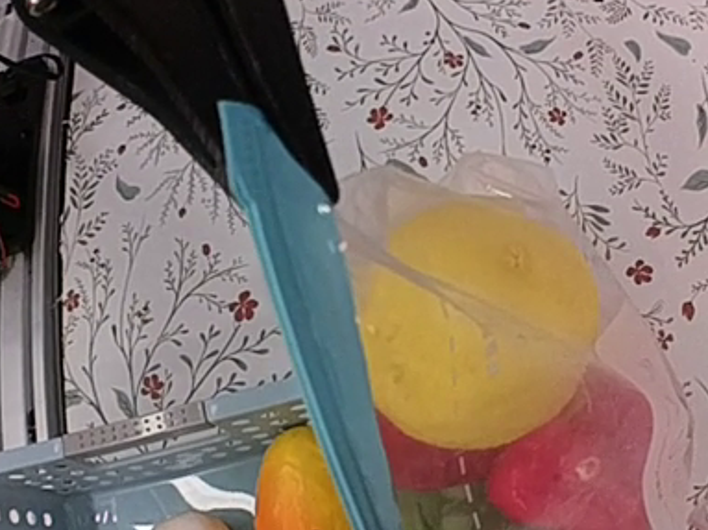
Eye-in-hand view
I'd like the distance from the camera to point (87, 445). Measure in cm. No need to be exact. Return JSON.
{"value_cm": 28}

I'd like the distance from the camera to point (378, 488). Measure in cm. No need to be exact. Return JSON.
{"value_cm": 9}

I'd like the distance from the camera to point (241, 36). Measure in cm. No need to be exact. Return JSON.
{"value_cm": 8}

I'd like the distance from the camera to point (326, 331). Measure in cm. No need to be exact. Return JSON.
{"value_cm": 9}

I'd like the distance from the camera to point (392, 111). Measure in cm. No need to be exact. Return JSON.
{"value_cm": 44}

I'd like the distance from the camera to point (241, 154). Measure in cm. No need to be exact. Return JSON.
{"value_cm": 8}

